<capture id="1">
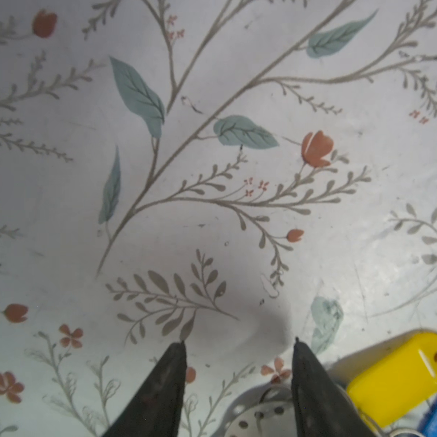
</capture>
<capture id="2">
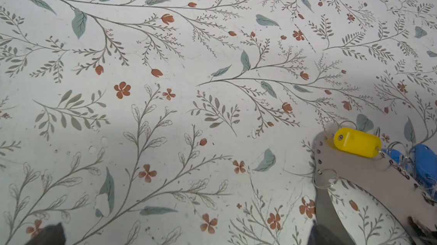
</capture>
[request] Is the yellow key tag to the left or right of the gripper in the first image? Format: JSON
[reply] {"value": "right"}
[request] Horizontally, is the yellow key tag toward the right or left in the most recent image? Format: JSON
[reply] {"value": "right"}
